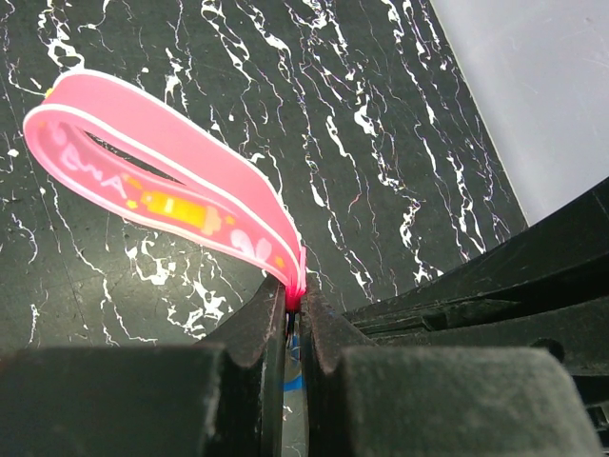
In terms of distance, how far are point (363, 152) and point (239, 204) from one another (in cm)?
36.5

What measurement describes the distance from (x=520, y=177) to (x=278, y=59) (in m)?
0.427

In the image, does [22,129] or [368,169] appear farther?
[368,169]

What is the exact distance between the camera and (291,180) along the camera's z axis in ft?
1.308

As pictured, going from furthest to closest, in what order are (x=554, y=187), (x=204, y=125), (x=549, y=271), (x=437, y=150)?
1. (x=554, y=187)
2. (x=437, y=150)
3. (x=204, y=125)
4. (x=549, y=271)

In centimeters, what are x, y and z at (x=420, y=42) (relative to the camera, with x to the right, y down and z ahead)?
(18.4, -28.4, 55.7)

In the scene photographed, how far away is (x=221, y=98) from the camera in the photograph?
1.257 feet

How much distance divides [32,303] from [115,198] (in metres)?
0.223

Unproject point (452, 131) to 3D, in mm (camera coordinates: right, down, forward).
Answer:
(226, -145, 543)

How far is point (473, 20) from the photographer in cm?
59.8

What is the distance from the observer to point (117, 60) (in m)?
0.344

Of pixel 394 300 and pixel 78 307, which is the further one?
pixel 78 307

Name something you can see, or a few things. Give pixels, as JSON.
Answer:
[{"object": "keyring", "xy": [163, 186]}]

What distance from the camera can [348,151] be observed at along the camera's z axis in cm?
44.4

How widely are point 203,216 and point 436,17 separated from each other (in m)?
0.634

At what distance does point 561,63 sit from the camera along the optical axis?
520 millimetres

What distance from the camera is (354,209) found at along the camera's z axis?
42.8cm

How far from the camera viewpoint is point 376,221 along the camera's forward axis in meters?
0.438
